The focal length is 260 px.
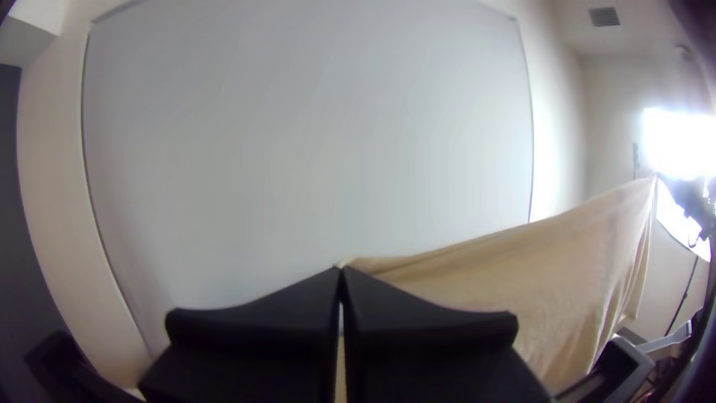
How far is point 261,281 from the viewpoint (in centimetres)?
71.1

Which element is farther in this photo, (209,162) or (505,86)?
(505,86)

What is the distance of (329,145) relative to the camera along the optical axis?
2.211 ft

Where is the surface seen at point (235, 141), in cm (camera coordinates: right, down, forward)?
(-26.8, -16.7, 60.6)

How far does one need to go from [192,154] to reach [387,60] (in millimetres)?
601

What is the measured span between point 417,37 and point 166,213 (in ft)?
2.980

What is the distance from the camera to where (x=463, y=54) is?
2.311 feet

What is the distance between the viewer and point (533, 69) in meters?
0.786

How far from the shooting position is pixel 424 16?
2.100ft

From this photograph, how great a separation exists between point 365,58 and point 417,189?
42.3 cm

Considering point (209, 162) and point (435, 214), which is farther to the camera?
point (435, 214)

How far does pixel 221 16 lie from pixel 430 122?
69.6 centimetres

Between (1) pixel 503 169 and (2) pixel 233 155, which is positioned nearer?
(2) pixel 233 155

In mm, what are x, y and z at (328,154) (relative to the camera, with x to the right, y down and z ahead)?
(-30, -138, 679)

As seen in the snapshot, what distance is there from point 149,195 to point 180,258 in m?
0.202

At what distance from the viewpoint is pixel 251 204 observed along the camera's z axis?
0.655 m

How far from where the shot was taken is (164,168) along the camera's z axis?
0.567 metres

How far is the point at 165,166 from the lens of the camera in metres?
0.567

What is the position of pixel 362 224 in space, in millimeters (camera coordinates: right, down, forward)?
(67, 52, 752)

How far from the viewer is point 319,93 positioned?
2.084 feet

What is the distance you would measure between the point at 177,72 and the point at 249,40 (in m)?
0.213
